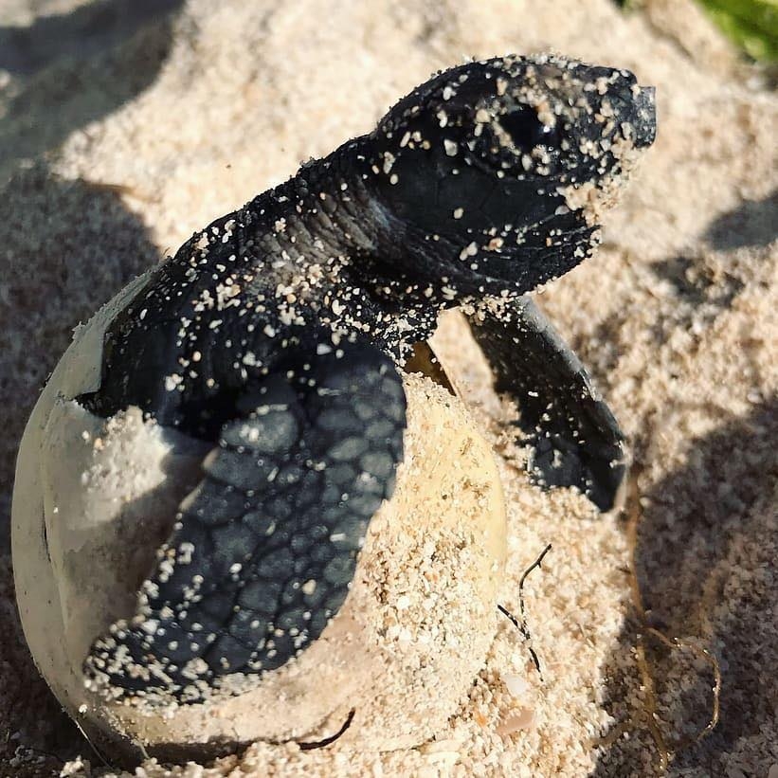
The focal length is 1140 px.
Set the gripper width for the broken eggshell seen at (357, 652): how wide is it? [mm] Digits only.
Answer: 41
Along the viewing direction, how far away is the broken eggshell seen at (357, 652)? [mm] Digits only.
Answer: 93
